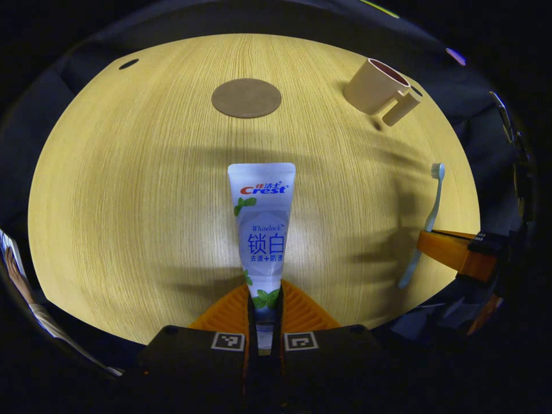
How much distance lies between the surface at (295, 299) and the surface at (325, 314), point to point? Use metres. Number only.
0.026

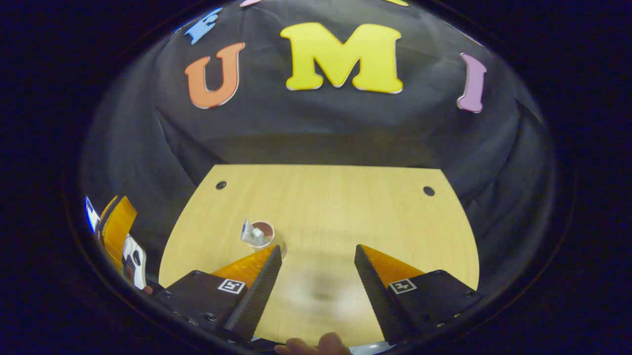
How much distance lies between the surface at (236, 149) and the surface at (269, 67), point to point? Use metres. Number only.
0.390

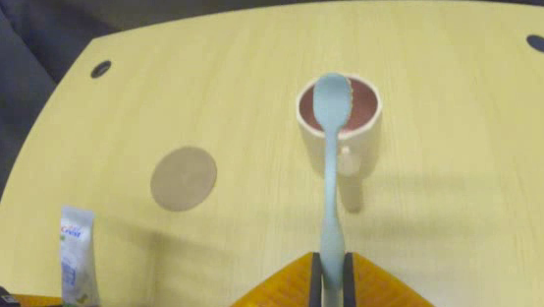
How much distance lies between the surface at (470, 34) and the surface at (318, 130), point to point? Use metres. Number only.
0.388

